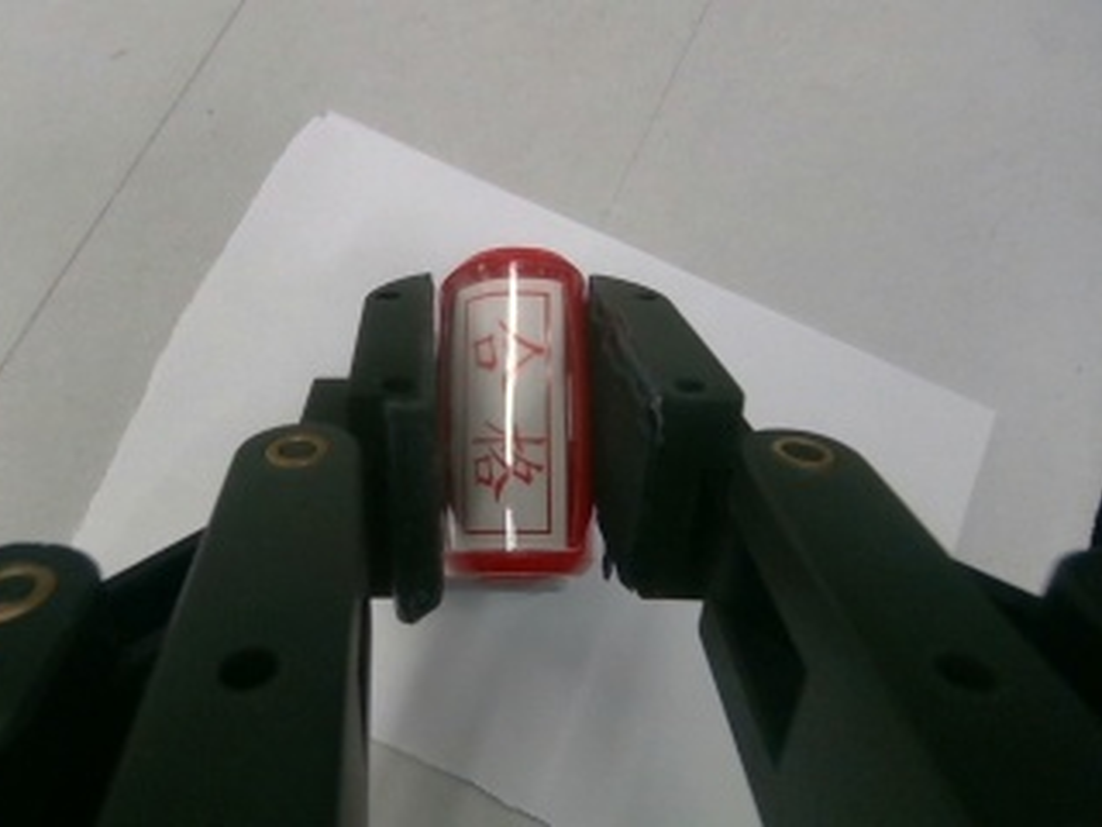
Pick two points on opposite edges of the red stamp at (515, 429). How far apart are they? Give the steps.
Real span ≈ 4.7 cm
Edges: (512, 249), (519, 576)
Apparent span = sqrt((519 - 512)^2 + (576 - 249)^2) = 327 px
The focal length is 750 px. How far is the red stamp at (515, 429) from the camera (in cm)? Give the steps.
Distance from the camera = focal length * real span / apparent span = 750 * 4.7 / 327 = 10.8 cm
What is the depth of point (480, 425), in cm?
10.4
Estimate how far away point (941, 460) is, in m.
0.141
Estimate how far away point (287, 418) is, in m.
0.138
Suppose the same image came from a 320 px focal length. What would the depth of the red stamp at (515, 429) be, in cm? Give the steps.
Distance from the camera = focal length * real span / apparent span = 320 * 4.7 / 327 = 4.6 cm
